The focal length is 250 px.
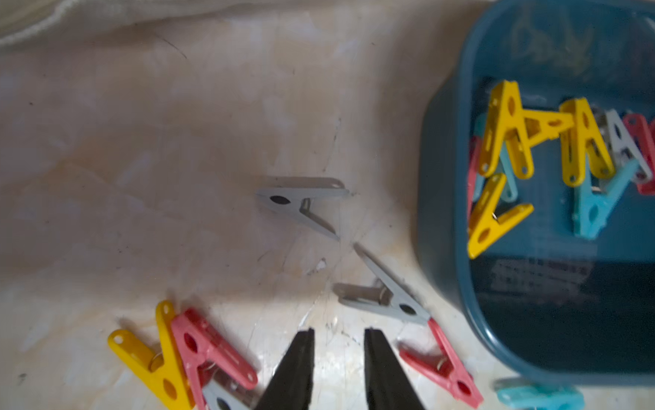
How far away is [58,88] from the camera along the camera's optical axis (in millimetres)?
149

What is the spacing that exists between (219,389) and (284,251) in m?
0.076

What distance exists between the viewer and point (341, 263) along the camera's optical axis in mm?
159

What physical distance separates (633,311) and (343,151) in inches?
9.19

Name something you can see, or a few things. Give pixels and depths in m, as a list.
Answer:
- grey clothespin [386, 294]: 0.153 m

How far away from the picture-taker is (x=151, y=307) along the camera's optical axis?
0.148 m

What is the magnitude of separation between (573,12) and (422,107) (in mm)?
80

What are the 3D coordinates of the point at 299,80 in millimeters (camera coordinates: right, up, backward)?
(-18, 76, -163)

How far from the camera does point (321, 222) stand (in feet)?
0.524

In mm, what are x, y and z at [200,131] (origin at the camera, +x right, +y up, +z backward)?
(-77, 42, -155)

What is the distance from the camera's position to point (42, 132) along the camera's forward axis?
14.7 centimetres

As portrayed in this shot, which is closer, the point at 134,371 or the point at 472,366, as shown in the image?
the point at 134,371

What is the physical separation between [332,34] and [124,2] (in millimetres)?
120

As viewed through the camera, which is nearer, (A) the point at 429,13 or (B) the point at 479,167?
(B) the point at 479,167

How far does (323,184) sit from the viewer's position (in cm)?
16.1

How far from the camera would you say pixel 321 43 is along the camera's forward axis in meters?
0.166

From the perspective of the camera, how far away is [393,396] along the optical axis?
6.3 cm

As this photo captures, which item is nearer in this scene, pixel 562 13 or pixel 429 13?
pixel 562 13
